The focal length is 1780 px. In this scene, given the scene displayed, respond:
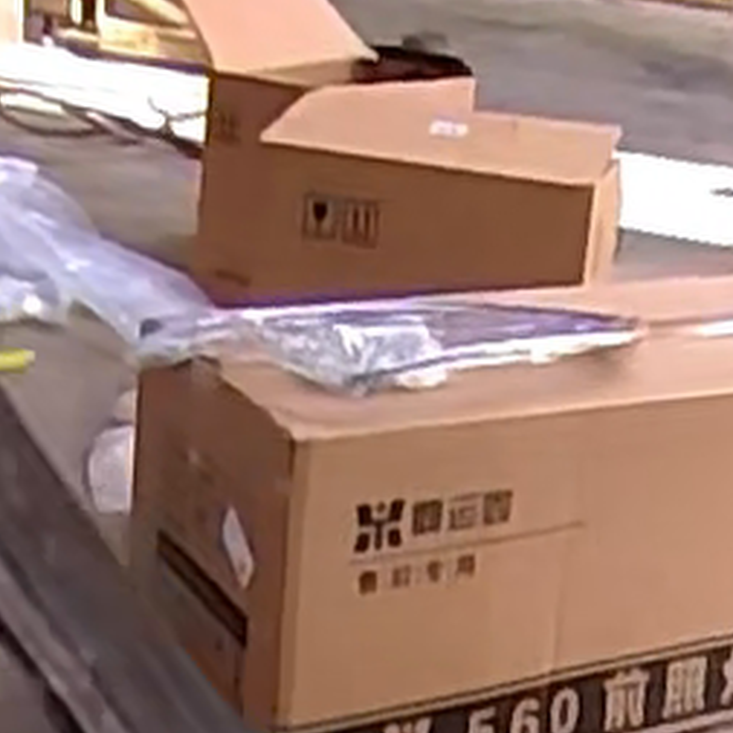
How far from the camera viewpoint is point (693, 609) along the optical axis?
4.395ft

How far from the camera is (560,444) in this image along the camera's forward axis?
1.245m

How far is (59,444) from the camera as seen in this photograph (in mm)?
1903

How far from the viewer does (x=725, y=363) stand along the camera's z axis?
51.52 inches

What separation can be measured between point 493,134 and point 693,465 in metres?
0.710

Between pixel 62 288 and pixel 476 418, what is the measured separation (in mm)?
1167

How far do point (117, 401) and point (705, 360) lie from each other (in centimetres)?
78.5

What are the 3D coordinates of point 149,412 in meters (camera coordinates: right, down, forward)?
(-0.165, 0.035, 1.356)

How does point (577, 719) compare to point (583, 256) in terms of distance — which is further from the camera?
point (583, 256)

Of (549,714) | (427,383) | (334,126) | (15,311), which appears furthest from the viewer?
(15,311)

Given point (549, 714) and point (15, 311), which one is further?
point (15, 311)

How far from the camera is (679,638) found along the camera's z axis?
134.4 cm

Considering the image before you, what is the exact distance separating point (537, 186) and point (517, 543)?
70.4 centimetres

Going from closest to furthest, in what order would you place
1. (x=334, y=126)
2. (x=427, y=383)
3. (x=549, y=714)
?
1. (x=427, y=383)
2. (x=549, y=714)
3. (x=334, y=126)

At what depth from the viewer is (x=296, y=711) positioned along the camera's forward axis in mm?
1243

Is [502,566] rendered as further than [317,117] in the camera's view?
No

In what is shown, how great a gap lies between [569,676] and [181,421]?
0.341m

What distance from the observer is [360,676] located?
1.244m

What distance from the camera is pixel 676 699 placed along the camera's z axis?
136.3cm

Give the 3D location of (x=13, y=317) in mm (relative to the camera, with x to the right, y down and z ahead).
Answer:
(-433, -61, 2188)

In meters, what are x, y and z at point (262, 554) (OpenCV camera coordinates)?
(-0.073, 0.131, 1.250)

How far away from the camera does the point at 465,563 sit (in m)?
1.237

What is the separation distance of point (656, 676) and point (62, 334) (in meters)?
1.059
